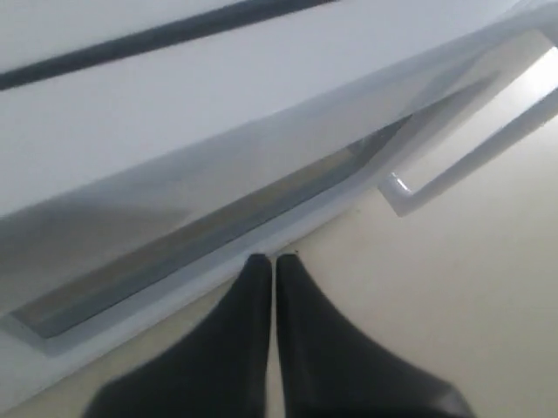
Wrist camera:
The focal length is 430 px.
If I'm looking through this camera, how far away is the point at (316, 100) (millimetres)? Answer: 103 millimetres
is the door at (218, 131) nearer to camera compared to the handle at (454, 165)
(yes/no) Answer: Yes
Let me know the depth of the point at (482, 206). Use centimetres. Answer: 44.7 centimetres
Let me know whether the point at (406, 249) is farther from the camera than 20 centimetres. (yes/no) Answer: Yes
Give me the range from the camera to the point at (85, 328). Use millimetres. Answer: 232 millimetres
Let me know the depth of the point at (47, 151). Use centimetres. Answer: 8.1 centimetres
